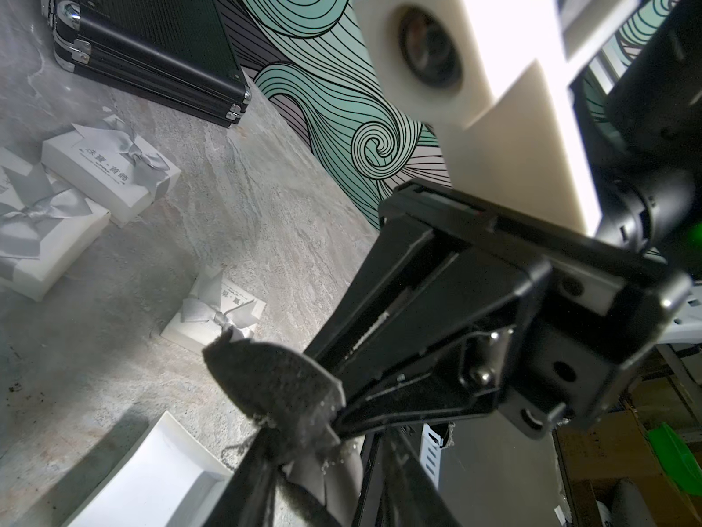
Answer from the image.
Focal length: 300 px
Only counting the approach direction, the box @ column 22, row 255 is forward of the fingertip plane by 109 millimeters.
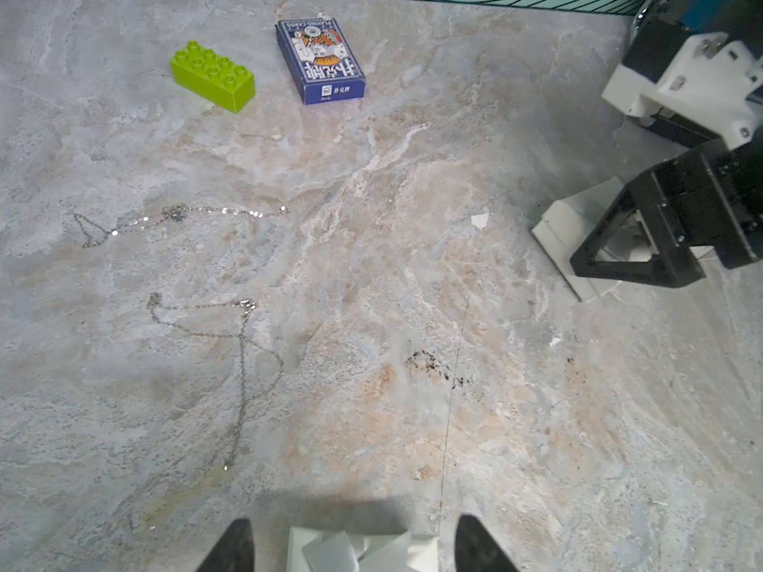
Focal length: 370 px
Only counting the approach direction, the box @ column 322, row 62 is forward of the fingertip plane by 345 millimeters.
